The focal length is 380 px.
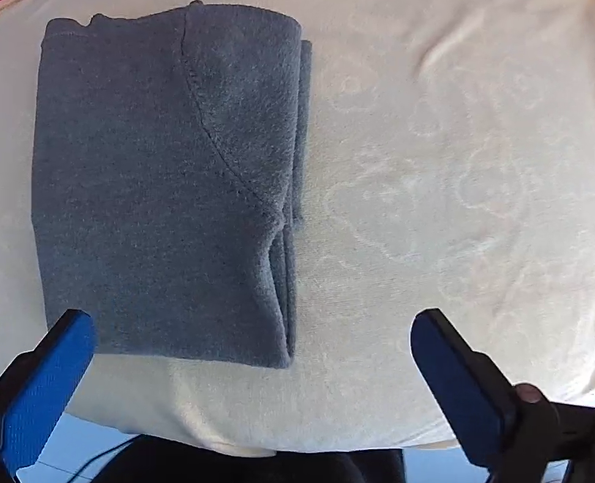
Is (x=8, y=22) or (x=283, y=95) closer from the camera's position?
(x=283, y=95)

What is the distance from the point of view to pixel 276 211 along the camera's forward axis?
0.231 meters

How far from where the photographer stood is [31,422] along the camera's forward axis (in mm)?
68

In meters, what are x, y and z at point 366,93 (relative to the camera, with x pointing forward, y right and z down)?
(0.279, 0.056, -0.114)

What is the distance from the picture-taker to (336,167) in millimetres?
279

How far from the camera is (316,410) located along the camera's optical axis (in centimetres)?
28.6

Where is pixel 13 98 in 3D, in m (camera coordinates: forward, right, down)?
(0.308, -0.311, -0.152)

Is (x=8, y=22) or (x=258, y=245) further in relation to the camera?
(x=8, y=22)

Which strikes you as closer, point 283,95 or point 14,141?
point 283,95

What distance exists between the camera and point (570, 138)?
27.5cm

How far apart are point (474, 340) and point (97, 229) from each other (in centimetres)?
29.9

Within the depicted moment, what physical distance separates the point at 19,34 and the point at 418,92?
449 millimetres

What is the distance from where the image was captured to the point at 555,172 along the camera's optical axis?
0.274 metres

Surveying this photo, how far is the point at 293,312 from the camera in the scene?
0.255 meters

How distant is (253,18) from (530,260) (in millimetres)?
293

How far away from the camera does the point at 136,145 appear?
0.238 metres

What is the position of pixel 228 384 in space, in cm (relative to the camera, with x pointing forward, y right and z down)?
(28.9, -5.3, 11.7)

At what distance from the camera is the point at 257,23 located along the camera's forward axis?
243mm

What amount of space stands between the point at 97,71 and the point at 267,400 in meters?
0.296

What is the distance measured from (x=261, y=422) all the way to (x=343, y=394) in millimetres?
72

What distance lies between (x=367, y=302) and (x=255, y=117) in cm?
15.5
